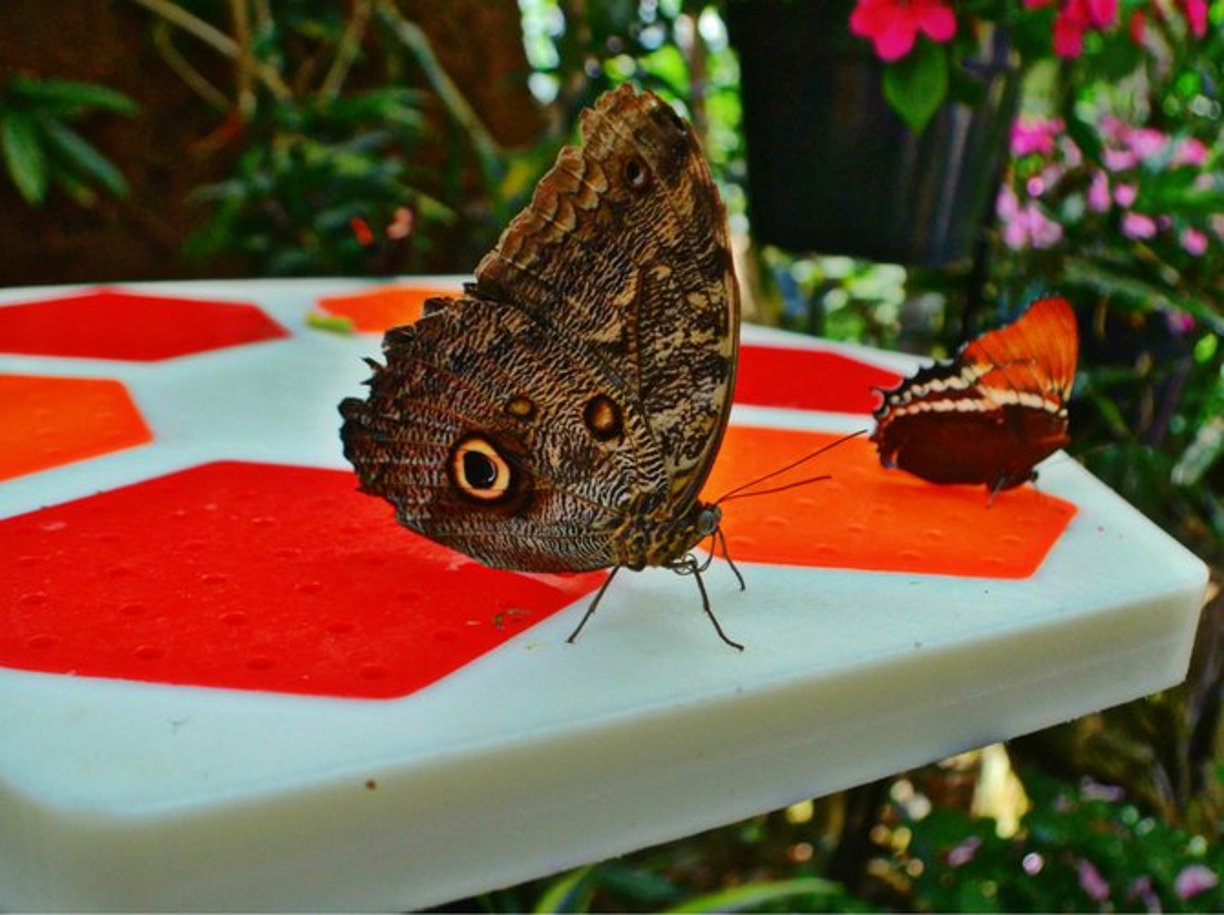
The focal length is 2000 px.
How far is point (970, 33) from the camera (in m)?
0.559
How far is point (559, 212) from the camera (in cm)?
33.7
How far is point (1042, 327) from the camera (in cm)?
39.2
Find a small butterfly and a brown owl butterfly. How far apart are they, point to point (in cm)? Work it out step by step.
Small butterfly: at (987, 404), depth: about 39.3 cm
Brown owl butterfly: at (570, 366), depth: about 34.7 cm
Gap in the image plane: about 8.1 cm
Depth gap = 39.3 - 34.7 = 4.6 cm
Straight-line distance = sqrt(gap in the image plane^2 + depth gap^2) = sqrt(8.1^2 + 4.6^2) = 9.3 cm
